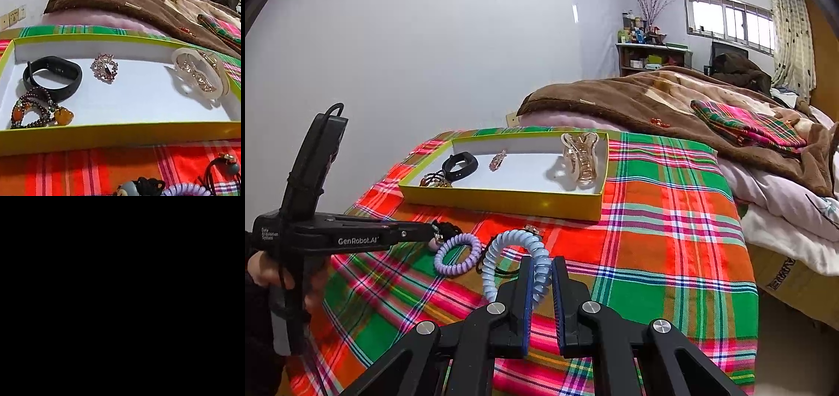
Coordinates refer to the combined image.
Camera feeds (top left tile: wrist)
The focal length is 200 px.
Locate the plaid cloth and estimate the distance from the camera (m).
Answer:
(4, 187), 0.119 m

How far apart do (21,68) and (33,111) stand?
0.083 m

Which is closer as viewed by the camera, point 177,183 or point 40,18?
point 177,183

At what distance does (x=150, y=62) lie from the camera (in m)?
0.279

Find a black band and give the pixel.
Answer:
(52, 74)

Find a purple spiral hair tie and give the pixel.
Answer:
(186, 188)

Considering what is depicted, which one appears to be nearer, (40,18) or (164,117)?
(164,117)

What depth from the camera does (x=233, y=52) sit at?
0.523m

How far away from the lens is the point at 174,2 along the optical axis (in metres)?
0.728

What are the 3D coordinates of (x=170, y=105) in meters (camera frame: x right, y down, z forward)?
(0.055, 0.007, 0.216)

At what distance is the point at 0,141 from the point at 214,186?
181mm

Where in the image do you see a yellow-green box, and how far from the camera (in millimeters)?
(116, 136), 150 millimeters

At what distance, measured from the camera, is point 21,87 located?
0.199 meters

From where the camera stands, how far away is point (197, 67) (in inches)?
9.98

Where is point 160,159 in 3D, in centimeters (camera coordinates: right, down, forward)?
(3.4, 5.2, 16.2)

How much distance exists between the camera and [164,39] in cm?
35.5

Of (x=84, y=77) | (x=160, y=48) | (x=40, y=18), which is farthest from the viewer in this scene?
(x=40, y=18)

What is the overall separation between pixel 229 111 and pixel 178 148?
113 millimetres

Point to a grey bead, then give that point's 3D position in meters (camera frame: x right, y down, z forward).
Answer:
[129,190], at (0.006, 0.059, 0.118)

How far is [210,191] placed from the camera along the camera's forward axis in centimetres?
13.5

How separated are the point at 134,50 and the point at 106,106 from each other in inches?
4.35

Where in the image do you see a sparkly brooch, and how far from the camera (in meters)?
[105,69], 0.237 meters

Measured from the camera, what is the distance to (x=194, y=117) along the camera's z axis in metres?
0.212
